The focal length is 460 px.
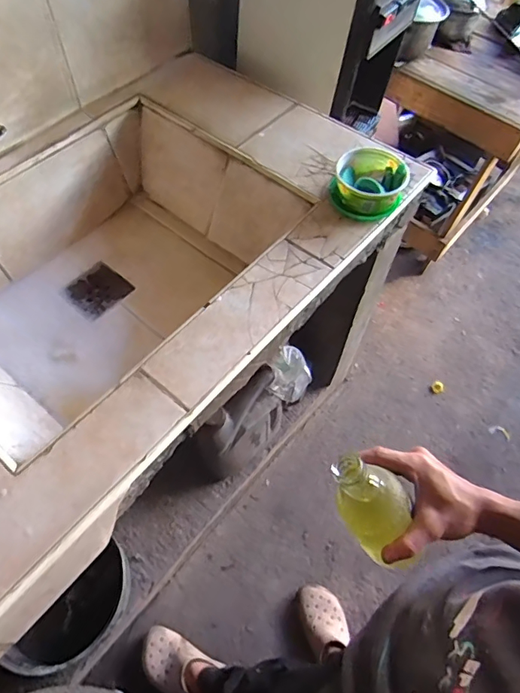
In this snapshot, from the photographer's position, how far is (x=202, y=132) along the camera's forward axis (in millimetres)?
871

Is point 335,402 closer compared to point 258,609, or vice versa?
point 258,609

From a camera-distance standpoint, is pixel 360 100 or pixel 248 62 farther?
pixel 360 100

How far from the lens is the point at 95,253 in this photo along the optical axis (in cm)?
93.9

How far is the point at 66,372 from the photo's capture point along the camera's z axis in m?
0.79

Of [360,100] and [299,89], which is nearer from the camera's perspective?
[299,89]

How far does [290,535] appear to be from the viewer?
133.7 cm

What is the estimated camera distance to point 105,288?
912mm

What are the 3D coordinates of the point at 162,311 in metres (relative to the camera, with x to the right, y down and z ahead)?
(-0.184, -0.070, 0.871)

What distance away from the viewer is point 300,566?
1.30 m

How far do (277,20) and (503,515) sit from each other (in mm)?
998

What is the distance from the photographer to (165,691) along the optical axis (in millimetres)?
1117

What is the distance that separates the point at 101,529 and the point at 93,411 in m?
0.14

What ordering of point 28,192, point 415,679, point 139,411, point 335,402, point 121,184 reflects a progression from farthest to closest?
point 335,402 > point 121,184 > point 28,192 > point 139,411 > point 415,679

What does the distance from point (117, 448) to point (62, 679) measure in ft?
2.75

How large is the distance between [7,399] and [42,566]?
30.2 cm

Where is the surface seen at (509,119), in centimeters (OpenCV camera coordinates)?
(71.9, -66.0, 130.3)

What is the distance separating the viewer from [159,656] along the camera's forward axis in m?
1.13

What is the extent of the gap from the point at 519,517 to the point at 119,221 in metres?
0.89

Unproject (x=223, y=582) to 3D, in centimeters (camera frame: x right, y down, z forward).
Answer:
(-9.9, 61.8, 126.6)

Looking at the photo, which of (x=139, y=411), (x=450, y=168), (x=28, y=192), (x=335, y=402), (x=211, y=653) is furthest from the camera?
(x=450, y=168)

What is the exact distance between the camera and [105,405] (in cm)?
57.5

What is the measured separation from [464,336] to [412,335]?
21.4 cm
